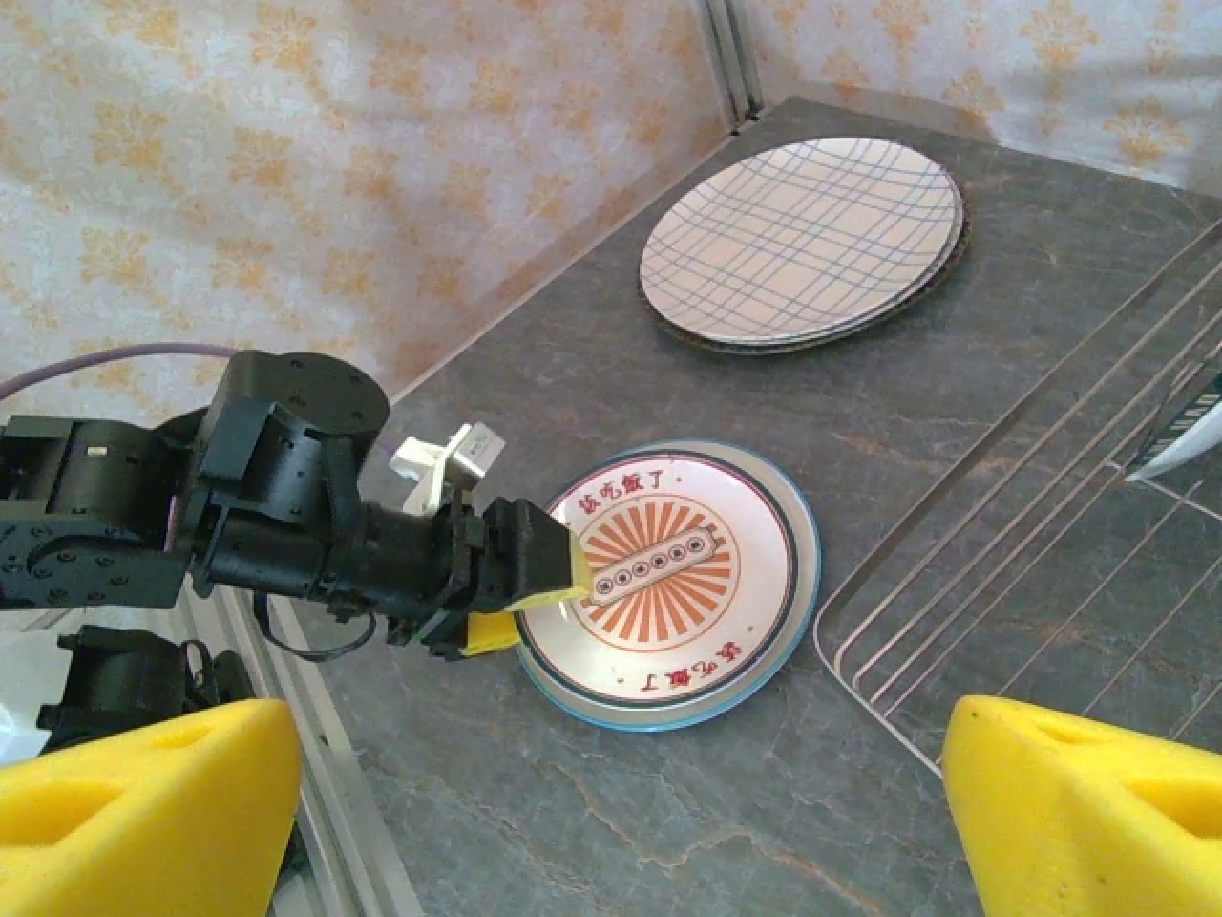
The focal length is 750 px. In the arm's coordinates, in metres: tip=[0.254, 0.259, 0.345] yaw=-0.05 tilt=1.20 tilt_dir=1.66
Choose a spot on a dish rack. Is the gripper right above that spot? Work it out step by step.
Dish rack: pixel (1032, 554)
Where the gripper would land: below the image
Gap right in the image ≈ 0.130 m
Gap up in the image ≈ 0.196 m
Image right, in the arm's axes = (cos(yaw), sin(yaw)) = (cos(-0.05), sin(-0.05)) = (0.999, -0.050)
Image up, in the arm's axes = (-sin(yaw), cos(yaw)) = (0.050, 0.999)
Move = gap right × image right + gap up × image up = 0.130 × (0.999, -0.050) + 0.196 × (0.050, 0.999) = (0.140, 0.189) m
Goal = tip + move = (0.254, 0.259) + (0.140, 0.189) = (0.394, 0.448) m
Distance to move = √(0.140² + 0.189²) = 0.235 m
Lined up (within 0.02 m)? 0.235 ≥ 0.02, so no
